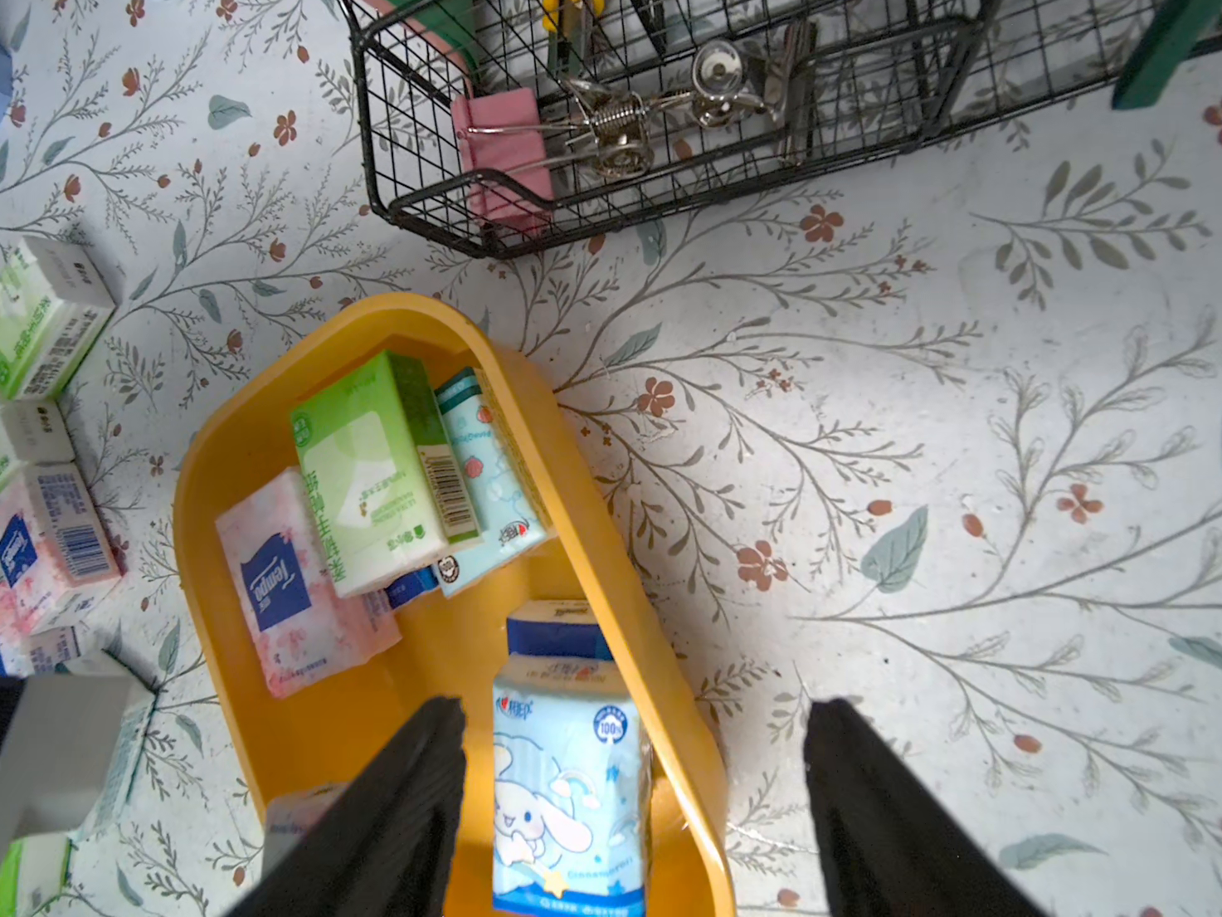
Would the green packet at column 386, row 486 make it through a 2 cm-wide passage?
Nope
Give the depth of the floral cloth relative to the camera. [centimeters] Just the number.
20.3
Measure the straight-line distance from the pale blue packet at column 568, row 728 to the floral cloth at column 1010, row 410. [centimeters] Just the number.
18.7
